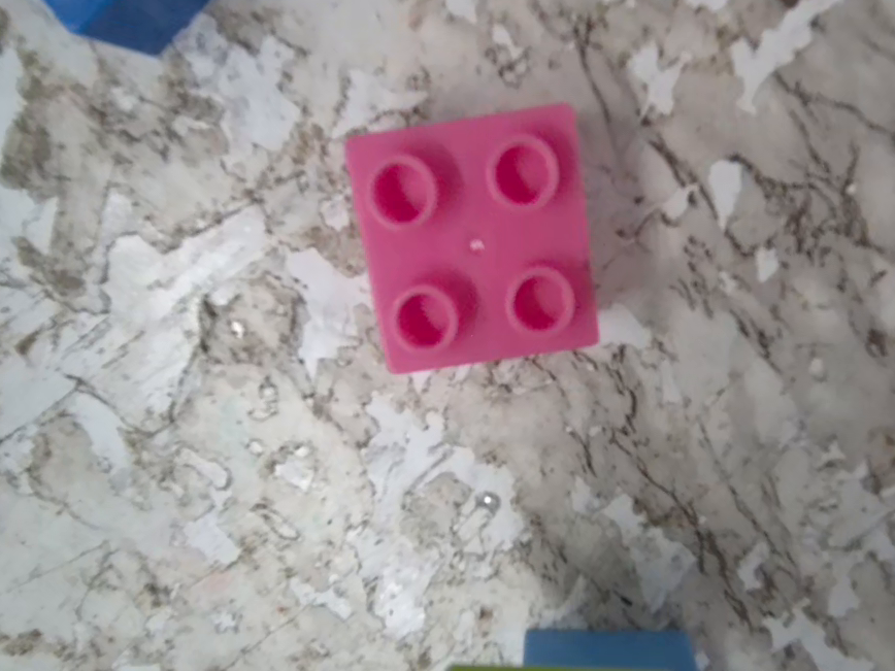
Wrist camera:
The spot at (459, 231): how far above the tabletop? About 19 mm
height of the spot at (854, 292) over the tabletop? About 0 mm
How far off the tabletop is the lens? About 116 mm
